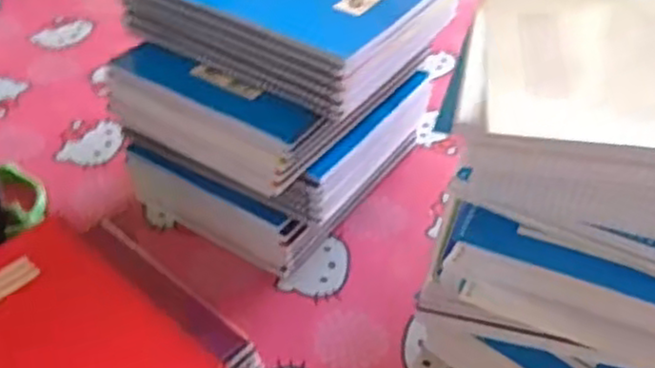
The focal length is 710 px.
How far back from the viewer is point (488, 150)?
44.6 cm

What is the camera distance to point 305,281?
696mm

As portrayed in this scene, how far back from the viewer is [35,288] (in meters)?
0.623

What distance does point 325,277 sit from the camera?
70.1cm

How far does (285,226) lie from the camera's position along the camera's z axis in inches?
26.56

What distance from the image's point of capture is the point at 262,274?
704 mm

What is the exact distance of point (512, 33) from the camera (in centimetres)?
50.2

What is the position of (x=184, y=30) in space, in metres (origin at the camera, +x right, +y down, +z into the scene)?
(-0.124, -0.136, 0.646)

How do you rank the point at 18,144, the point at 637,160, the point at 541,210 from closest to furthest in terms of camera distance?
the point at 637,160 < the point at 541,210 < the point at 18,144

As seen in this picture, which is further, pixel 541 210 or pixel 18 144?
pixel 18 144

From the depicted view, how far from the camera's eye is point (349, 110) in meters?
0.616

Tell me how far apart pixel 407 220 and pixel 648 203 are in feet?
1.041

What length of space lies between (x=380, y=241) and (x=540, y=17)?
297 millimetres

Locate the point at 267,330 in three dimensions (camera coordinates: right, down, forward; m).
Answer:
(-0.051, 0.131, 0.656)

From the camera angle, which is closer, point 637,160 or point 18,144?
point 637,160

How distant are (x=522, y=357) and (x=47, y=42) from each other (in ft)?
2.526

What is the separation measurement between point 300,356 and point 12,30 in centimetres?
67.8

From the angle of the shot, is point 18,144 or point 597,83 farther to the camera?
point 18,144

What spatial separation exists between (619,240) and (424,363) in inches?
8.64

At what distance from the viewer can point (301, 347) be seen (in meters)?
0.642

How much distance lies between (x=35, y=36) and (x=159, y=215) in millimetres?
411

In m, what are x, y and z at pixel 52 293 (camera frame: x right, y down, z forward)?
(-0.222, 0.089, 0.621)

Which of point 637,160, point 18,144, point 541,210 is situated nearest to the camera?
point 637,160
